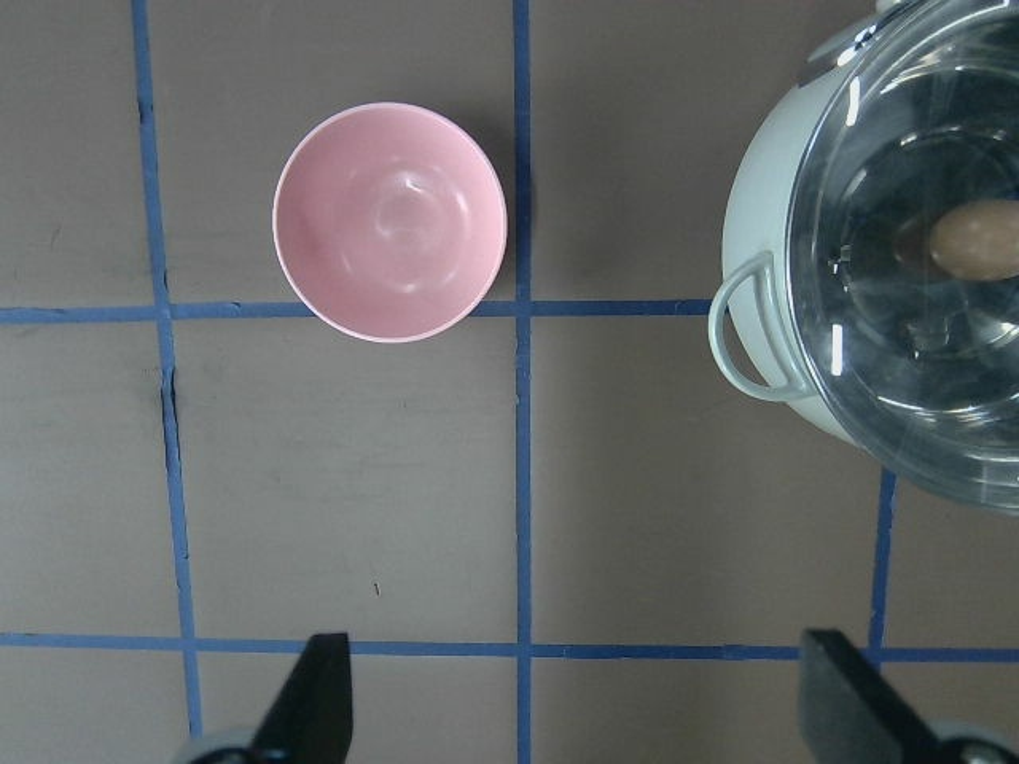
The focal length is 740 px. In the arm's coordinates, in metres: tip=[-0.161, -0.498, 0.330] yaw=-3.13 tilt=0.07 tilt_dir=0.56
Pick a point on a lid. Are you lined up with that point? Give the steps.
Lid: at (903, 285)
Spot straight below the gripper: (561, 401)
Offset right in the picture: about 0.194 m
Offset up in the picture: about 0.074 m
Picture right, in the arm's axes = (cos(yaw), sin(yaw)) = (cos(-3.13), sin(-3.13)) = (-1.000, -0.012)
Picture up, in the arm's axes = (-sin(yaw), cos(yaw)) = (0.012, -1.000)
Move = offset right * picture right + offset up * picture up = 0.194 * (-1.000, -0.012) + 0.074 * (0.012, -1.000) = (-0.193, -0.076) m
New position = tip + move = (-0.161, -0.498) + (-0.193, -0.076) = (-0.354, -0.574) m
Length of the move = sqrt((-0.193)^2 + (-0.076)^2) = 0.207 m
Lined up (within 0.02 m)? 0.207 >= 0.02, so no
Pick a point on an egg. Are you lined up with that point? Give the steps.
Egg: at (975, 242)
Spot straight below the gripper: (561, 401)
Offset right in the picture: about 0.217 m
Offset up in the picture: about 0.095 m
Picture right, in the arm's axes = (cos(yaw), sin(yaw)) = (cos(-3.13), sin(-3.13)) = (-1.000, -0.012)
Picture up, in the arm's axes = (-sin(yaw), cos(yaw)) = (0.012, -1.000)
Move = offset right * picture right + offset up * picture up = 0.217 * (-1.000, -0.012) + 0.095 * (0.012, -1.000) = (-0.216, -0.098) m
New position = tip + move = (-0.161, -0.498) + (-0.216, -0.098) = (-0.377, -0.596) m
Length of the move = sqrt((-0.216)^2 + (-0.098)^2) = 0.237 m
Lined up (within 0.02 m)? 0.237 >= 0.02, so no
